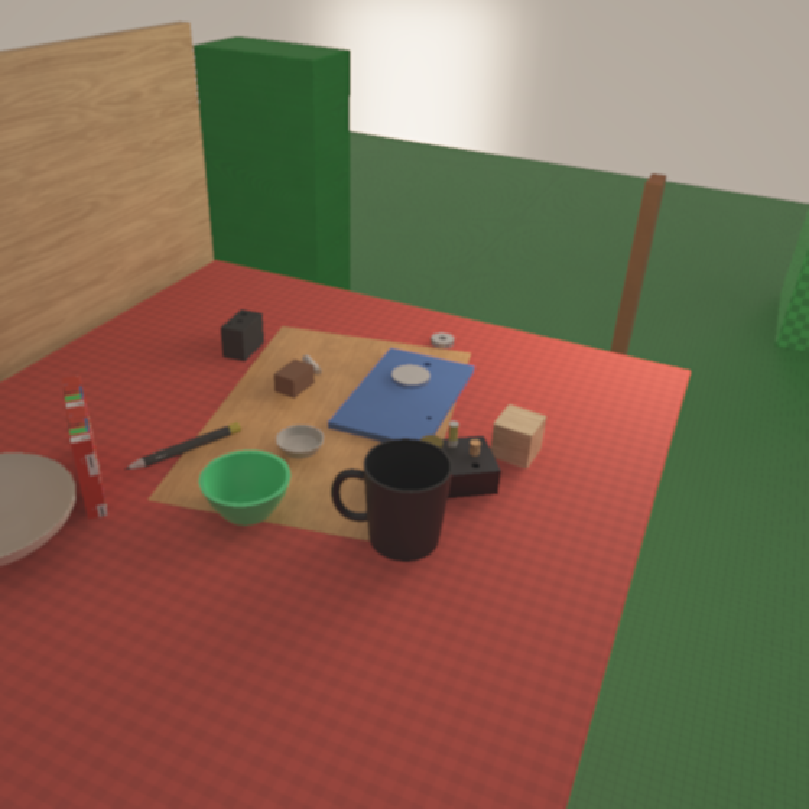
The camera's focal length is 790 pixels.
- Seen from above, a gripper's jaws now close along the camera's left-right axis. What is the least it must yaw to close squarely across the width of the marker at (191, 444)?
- 49°
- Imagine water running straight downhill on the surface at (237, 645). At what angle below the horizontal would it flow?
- 0°
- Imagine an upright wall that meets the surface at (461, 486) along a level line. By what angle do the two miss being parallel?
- 0°
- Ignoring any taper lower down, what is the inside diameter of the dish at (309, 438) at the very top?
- 54 mm
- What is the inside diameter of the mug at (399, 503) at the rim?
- 84 mm
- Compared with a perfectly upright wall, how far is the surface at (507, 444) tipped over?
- 0°
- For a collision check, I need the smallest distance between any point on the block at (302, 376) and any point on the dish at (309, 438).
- 83 mm
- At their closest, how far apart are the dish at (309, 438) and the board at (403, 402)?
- 25 mm
